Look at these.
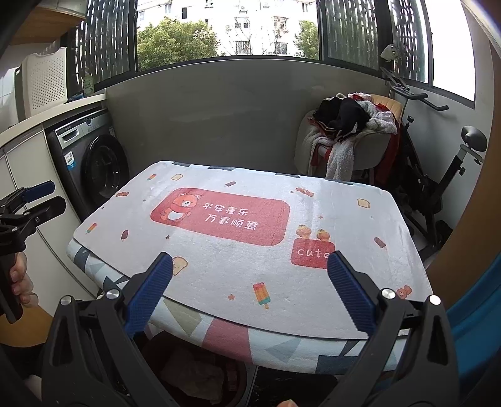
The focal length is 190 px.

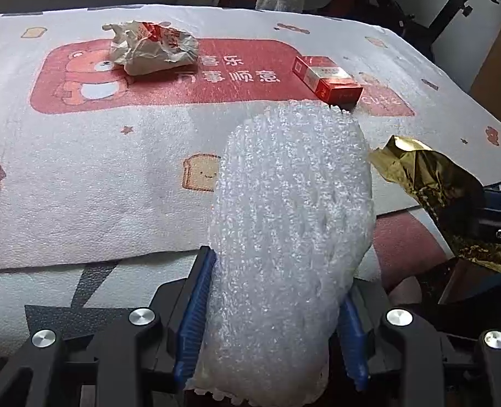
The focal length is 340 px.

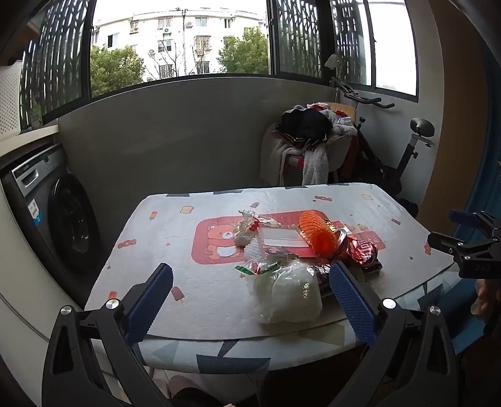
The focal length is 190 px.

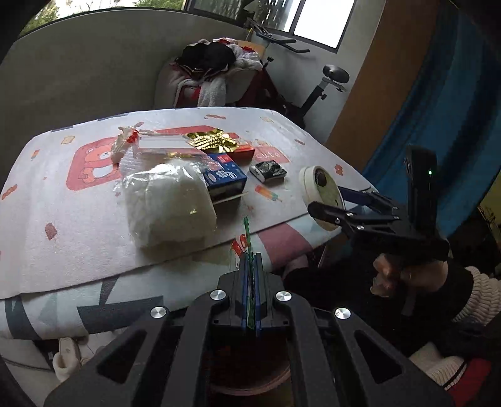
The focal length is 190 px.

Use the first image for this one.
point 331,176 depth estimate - 1009 millimeters.
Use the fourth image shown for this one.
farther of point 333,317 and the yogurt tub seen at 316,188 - The yogurt tub seen at 316,188.
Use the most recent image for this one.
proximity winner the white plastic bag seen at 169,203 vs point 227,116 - The white plastic bag seen at 169,203.
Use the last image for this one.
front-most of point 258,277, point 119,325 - Point 258,277.
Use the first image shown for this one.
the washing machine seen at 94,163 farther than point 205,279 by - 472 millimeters.
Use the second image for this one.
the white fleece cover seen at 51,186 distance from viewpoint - 249 millimeters.
